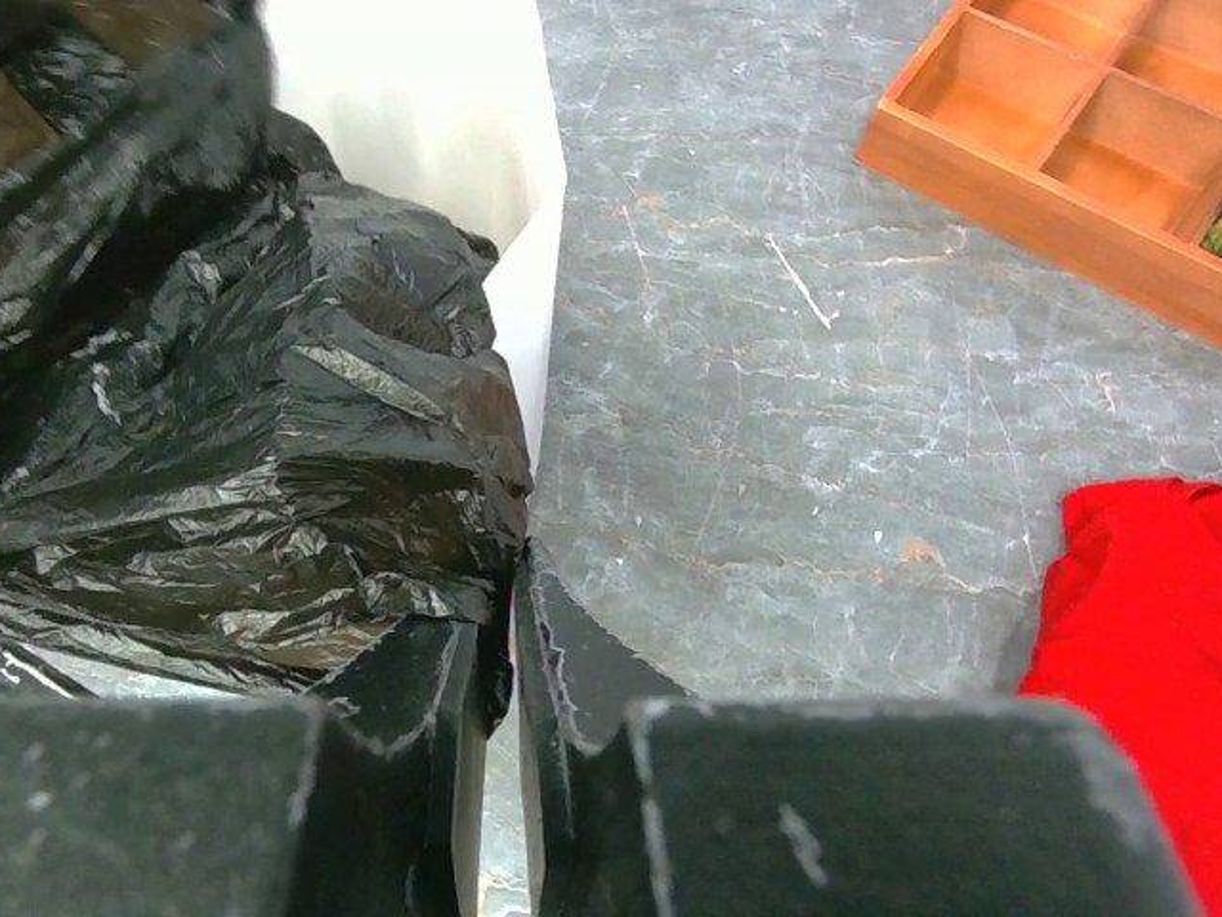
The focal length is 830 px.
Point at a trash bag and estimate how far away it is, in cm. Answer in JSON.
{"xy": [157, 459], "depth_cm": 12.4}
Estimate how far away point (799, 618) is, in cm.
41.6
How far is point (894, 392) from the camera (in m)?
0.45
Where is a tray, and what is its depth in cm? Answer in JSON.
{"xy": [1077, 115], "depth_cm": 47.2}
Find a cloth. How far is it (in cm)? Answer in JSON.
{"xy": [1179, 644], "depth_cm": 35.4}
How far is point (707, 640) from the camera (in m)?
0.42
